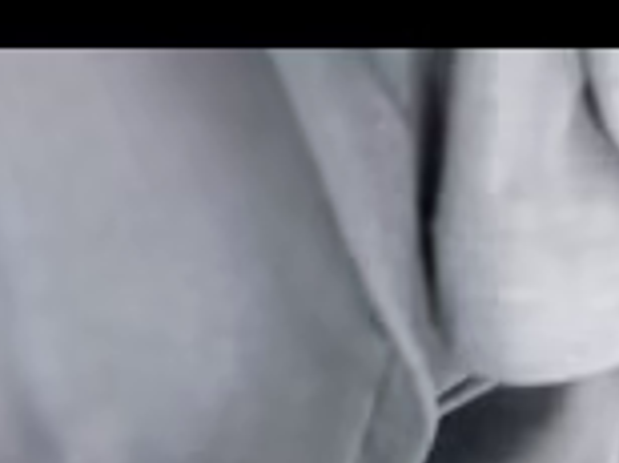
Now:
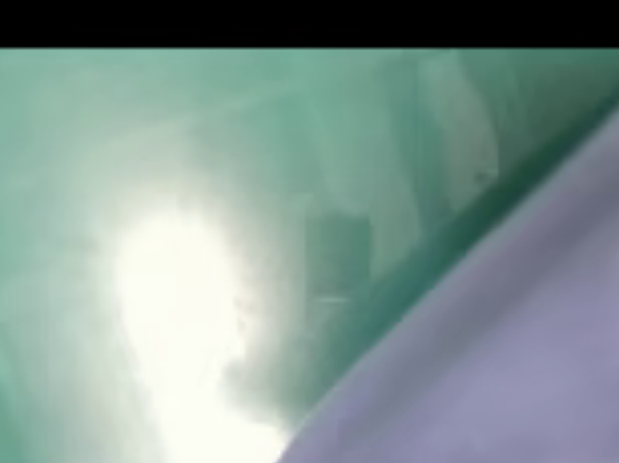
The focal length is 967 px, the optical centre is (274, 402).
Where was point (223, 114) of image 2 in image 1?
out of view
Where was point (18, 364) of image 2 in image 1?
out of view
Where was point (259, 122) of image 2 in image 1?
out of view
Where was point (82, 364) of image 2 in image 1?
out of view
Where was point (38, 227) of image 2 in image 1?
out of view
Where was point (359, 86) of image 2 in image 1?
out of view
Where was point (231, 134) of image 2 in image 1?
out of view
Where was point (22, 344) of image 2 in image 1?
out of view
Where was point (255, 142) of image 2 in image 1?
out of view
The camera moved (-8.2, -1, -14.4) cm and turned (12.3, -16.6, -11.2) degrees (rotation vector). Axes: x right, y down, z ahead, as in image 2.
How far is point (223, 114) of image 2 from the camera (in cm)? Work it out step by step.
Match in image 1: out of view, so can't triangulate
Depth by eye ~ 29.9 cm
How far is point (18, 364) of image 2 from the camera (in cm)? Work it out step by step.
Match in image 1: out of view, so can't triangulate
Depth by eye ~ 31.0 cm
